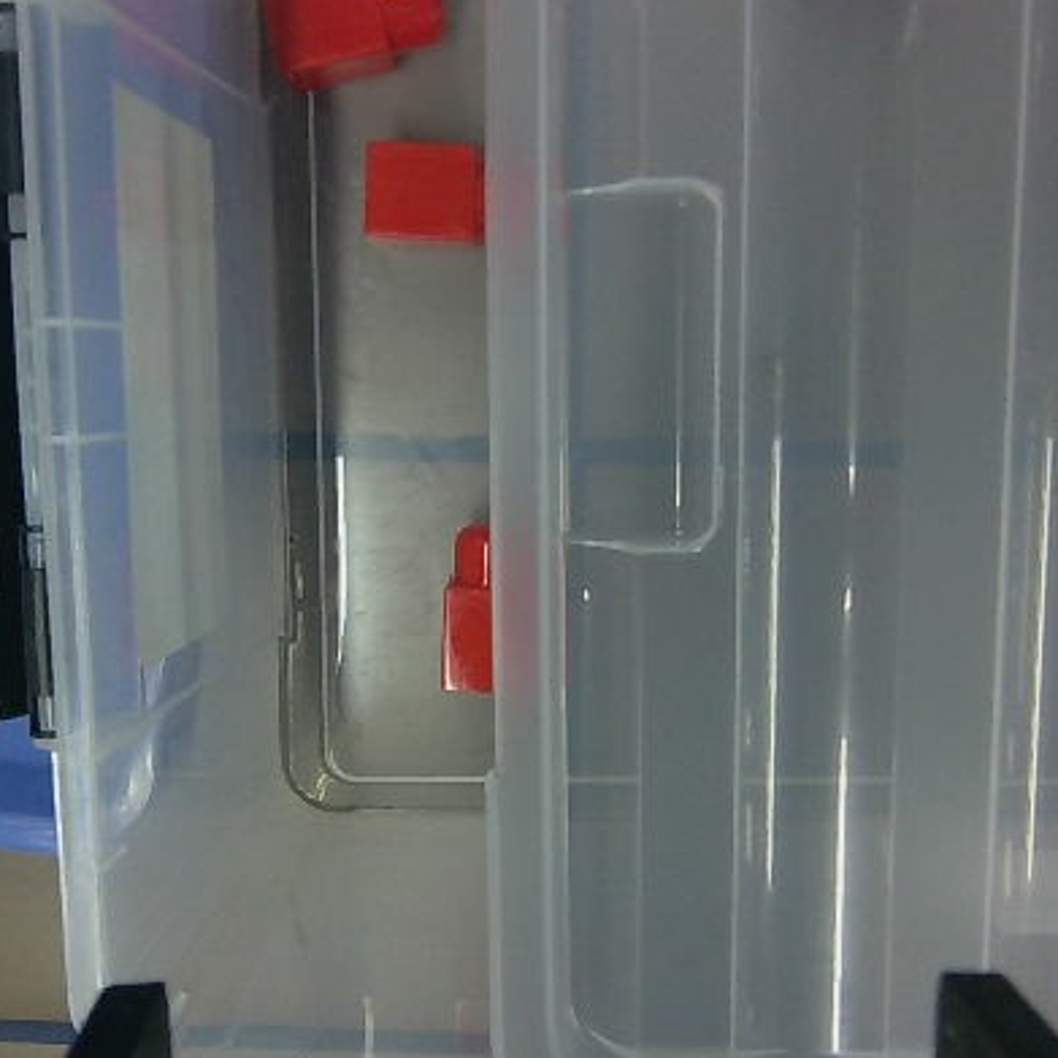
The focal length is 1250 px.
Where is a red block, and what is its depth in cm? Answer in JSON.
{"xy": [420, 185], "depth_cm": 41.2}
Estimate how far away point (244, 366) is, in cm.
41.8
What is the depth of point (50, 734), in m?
0.31
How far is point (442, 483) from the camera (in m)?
0.46
